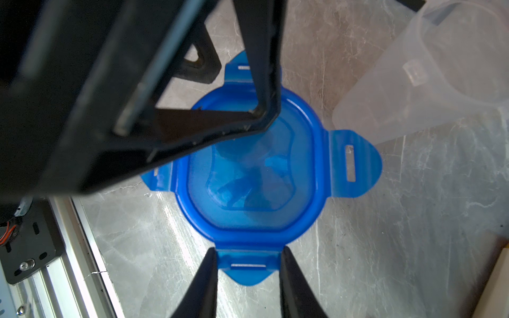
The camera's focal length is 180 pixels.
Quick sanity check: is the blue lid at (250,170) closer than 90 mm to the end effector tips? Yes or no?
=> Yes
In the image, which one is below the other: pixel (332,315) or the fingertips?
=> Pixel (332,315)
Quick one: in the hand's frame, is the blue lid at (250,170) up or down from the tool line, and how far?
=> Up: 40 mm
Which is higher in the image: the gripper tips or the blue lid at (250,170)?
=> The blue lid at (250,170)
